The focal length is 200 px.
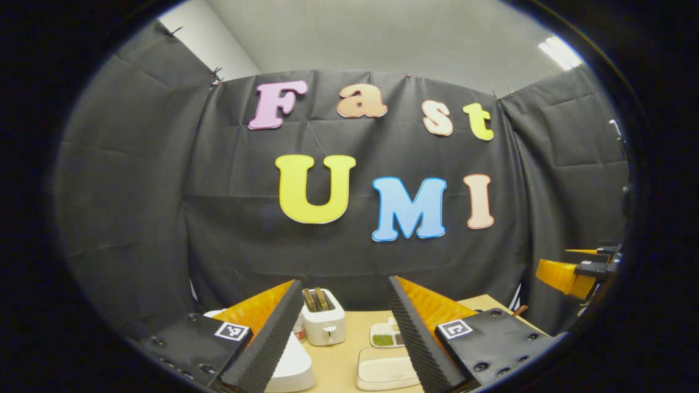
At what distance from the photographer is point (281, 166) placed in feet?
2.892

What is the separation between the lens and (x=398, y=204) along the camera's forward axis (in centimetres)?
91.6

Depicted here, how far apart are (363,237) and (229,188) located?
28.51 inches

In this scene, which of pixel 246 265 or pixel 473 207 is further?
pixel 473 207

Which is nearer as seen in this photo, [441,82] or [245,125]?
[245,125]

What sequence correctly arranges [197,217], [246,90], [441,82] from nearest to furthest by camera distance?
[197,217] < [246,90] < [441,82]

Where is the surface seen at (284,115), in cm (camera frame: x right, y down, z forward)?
(-34.5, -49.1, 91.2)

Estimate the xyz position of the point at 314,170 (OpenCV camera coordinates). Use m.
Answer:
(-0.168, -0.141, 0.905)

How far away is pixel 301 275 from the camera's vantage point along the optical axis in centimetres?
87.1

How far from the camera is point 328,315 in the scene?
1.767ft

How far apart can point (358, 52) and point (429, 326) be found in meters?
2.825

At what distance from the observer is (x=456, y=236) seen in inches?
36.17

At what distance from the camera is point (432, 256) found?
35.87 inches

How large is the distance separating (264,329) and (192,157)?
3.862 ft

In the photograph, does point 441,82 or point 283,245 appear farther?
point 441,82

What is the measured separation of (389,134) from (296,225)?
0.689 meters

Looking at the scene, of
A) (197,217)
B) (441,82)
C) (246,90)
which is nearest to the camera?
(197,217)

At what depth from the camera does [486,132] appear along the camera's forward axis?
979mm

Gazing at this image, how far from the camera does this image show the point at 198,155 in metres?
0.828

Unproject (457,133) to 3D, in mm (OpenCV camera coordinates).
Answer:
(646, -422, 967)

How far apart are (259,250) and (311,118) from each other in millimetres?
804

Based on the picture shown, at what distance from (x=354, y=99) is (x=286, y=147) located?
0.479 m

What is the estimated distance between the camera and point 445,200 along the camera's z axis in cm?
93.0
